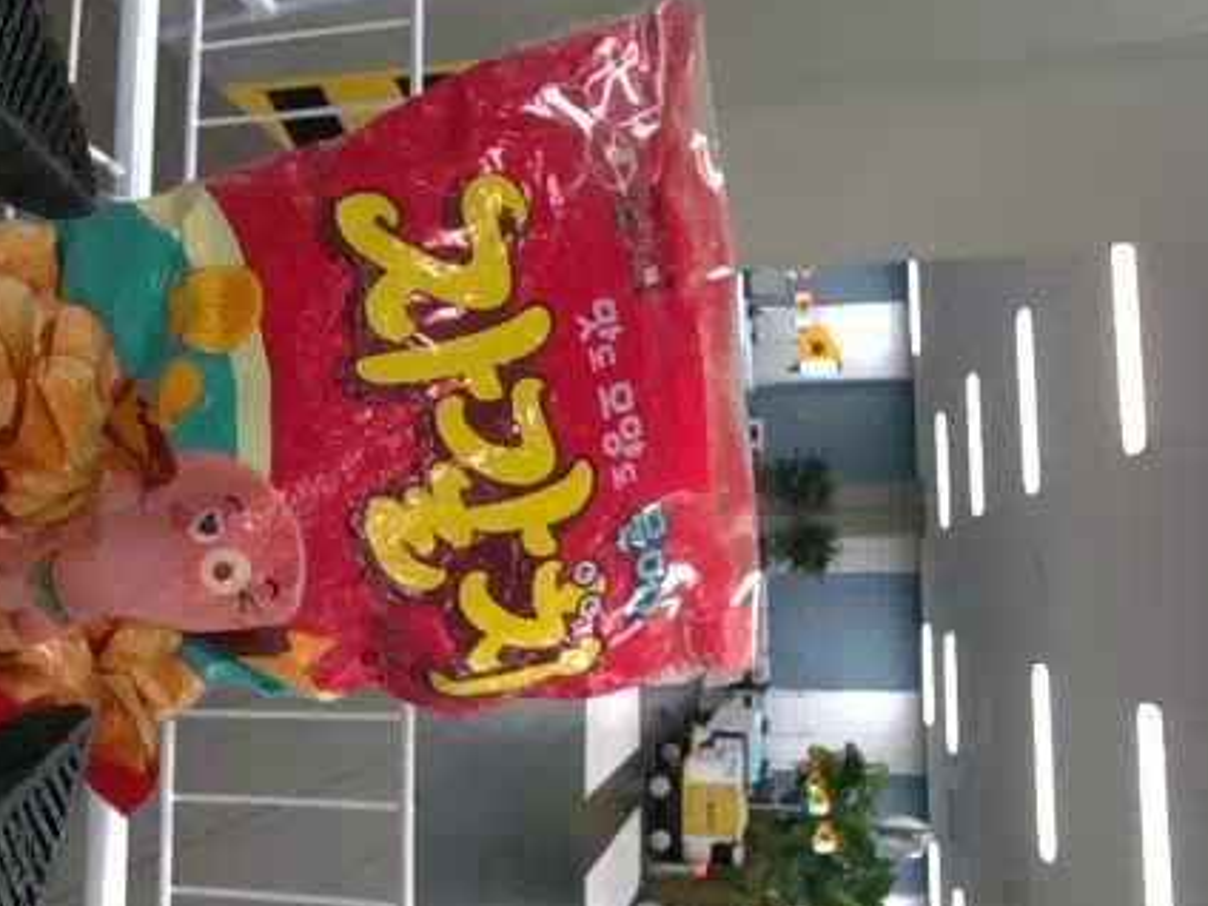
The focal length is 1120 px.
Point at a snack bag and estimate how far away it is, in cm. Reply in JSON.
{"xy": [357, 411], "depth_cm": 23.7}
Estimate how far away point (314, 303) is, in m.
0.238
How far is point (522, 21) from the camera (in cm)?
145.2
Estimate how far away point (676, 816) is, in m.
8.091
